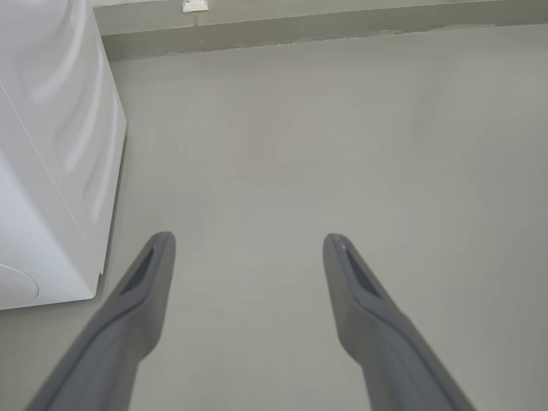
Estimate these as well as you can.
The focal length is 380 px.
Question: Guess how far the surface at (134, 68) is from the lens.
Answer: I'd say 39.3 inches.

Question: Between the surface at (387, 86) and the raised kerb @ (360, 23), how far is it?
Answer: 11.4 inches

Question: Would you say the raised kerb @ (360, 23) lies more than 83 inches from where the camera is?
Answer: No

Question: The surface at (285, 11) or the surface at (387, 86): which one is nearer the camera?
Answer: The surface at (387, 86) is closer to the camera.

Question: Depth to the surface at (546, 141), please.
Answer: Looks like 30.2 inches.

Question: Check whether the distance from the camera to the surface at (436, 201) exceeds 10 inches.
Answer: Yes

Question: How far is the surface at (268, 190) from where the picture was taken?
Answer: About 26.1 inches from the camera.

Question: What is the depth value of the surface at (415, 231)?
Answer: Estimated at 23.8 inches.

